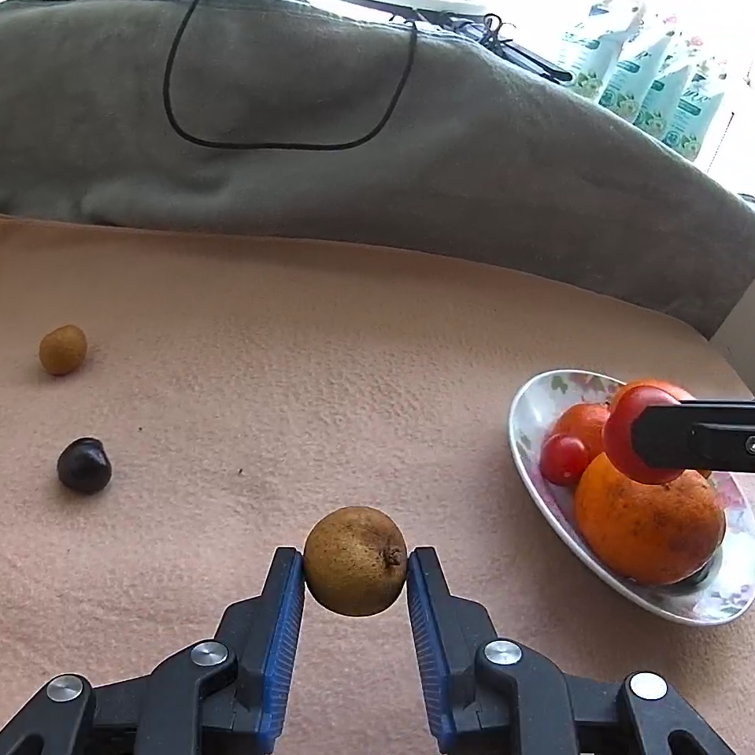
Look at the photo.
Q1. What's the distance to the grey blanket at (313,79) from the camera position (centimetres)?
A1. 25.7 cm.

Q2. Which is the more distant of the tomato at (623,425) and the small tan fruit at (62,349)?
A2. The small tan fruit.

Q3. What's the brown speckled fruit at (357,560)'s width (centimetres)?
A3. 2.4 cm.

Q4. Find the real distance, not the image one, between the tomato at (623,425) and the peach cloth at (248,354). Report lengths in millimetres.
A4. 197 mm.

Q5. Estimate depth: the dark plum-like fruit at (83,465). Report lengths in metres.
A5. 0.174 m.

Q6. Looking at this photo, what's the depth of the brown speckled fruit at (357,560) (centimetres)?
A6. 10.9 cm.

